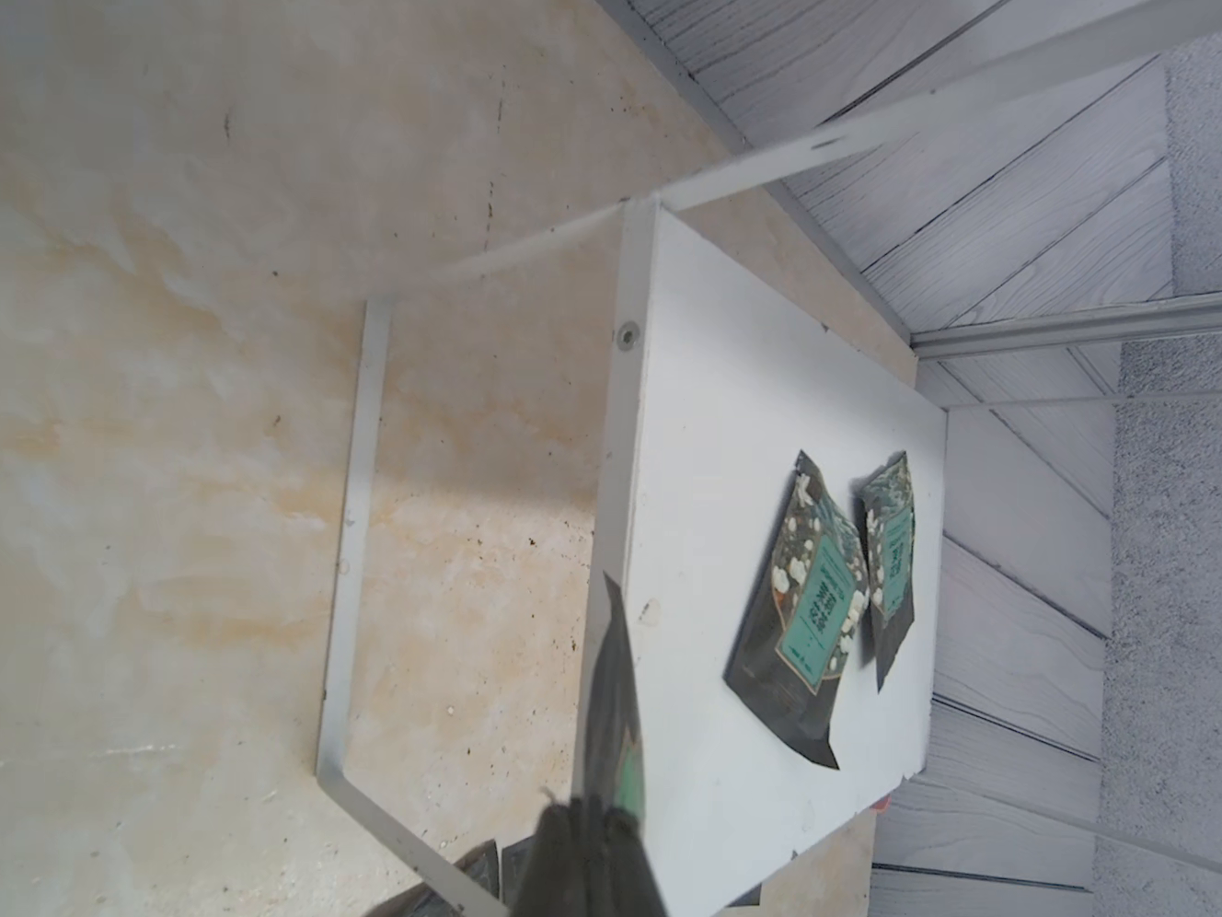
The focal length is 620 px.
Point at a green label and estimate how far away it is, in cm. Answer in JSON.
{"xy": [806, 644], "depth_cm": 22.5}
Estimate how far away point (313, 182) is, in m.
0.26
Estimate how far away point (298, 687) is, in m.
0.26
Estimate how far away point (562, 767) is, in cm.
37.4
